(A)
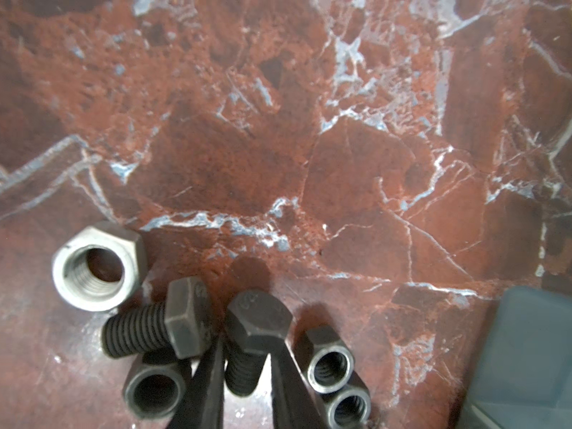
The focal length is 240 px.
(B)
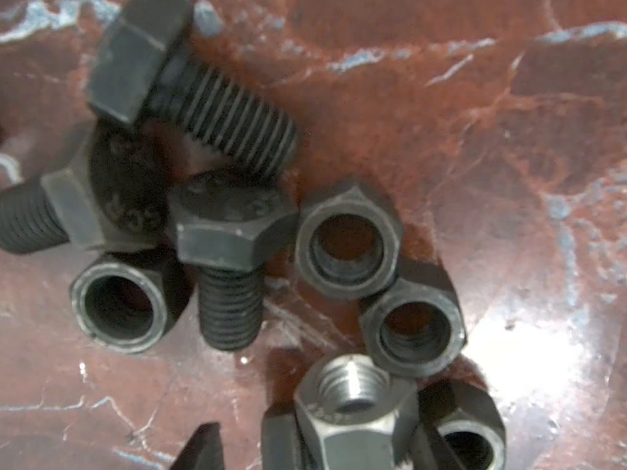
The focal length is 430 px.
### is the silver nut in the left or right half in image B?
Right.

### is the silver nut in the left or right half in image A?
Left.

